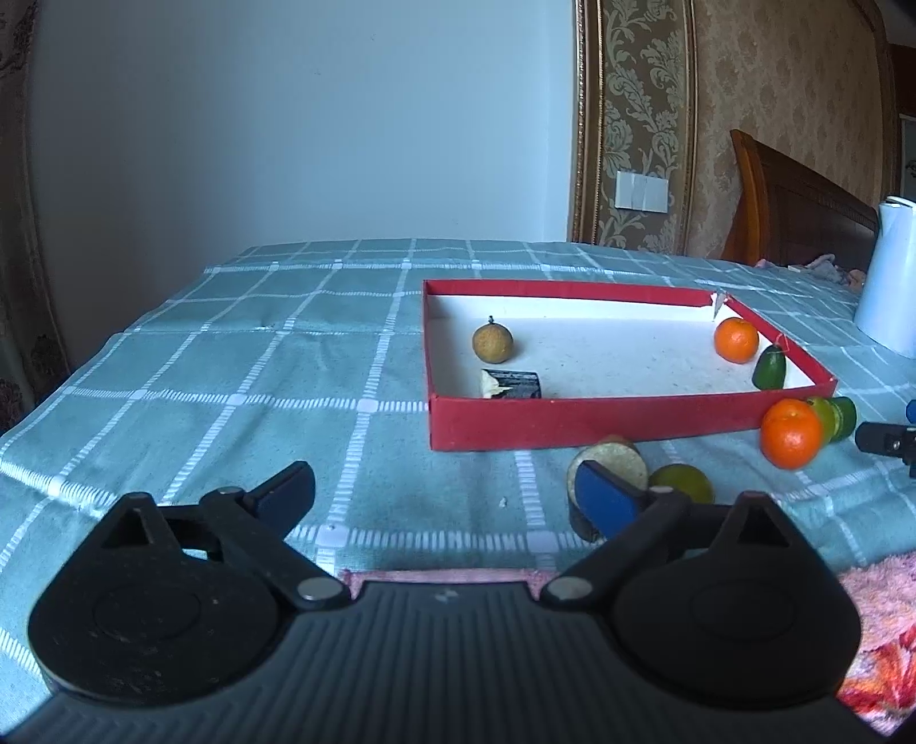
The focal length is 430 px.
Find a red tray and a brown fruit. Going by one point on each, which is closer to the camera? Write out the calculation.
Red tray: at (573, 421), depth ≈ 21.2 cm
Brown fruit: at (493, 341), depth ≈ 29.1 cm
Comparison: 21.2 < 29.1
Answer: red tray
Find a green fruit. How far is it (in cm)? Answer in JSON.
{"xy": [769, 369], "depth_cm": 26.8}
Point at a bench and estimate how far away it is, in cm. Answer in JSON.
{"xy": [229, 367], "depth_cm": 29.9}
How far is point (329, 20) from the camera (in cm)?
64.0
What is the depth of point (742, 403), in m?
0.22
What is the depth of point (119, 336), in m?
0.34
